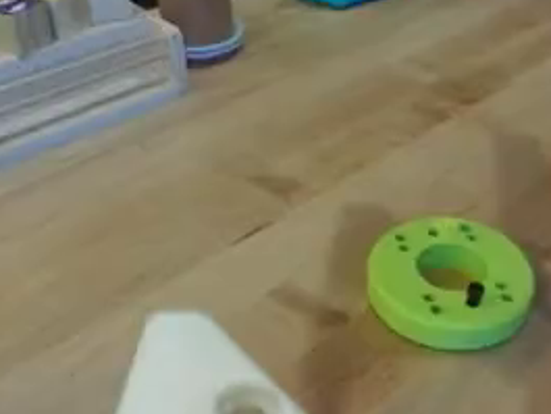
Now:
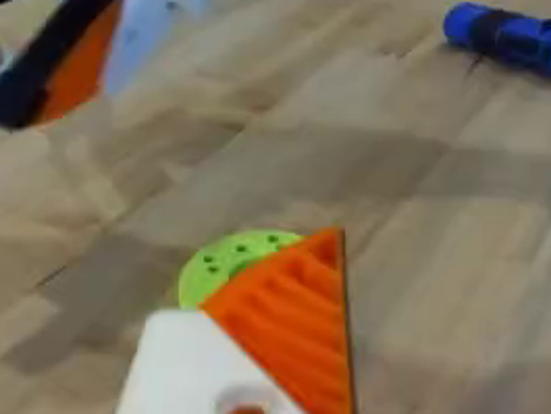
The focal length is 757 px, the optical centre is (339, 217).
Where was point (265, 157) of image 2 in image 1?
[464, 149]
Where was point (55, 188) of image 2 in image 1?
[266, 153]
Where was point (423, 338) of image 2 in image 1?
out of view
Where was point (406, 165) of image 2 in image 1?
out of view
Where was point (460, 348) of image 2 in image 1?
out of view
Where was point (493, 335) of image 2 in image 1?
out of view
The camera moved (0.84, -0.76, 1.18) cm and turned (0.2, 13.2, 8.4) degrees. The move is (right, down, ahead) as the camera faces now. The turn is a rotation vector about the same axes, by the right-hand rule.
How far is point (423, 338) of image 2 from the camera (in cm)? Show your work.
Match in image 1: out of view, so can't triangulate
Depth by eye ≈ 39.5 cm
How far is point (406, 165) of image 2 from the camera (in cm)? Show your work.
Match in image 1: out of view, so can't triangulate
Depth by eye ≈ 52.3 cm
